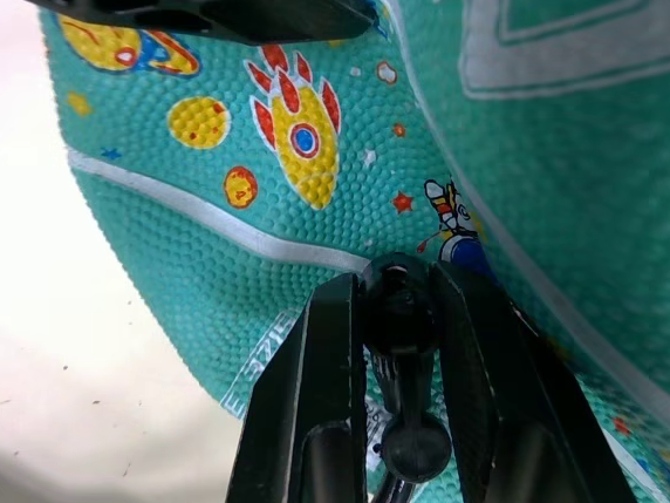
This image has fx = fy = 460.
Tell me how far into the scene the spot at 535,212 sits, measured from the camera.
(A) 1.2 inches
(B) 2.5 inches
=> B
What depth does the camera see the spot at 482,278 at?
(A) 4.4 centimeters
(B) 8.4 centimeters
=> B
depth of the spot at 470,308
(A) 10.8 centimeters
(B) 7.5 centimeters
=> B
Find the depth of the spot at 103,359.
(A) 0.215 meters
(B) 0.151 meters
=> B
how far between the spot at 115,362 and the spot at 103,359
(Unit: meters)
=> 0.004 meters
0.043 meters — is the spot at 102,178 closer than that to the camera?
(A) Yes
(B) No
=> B
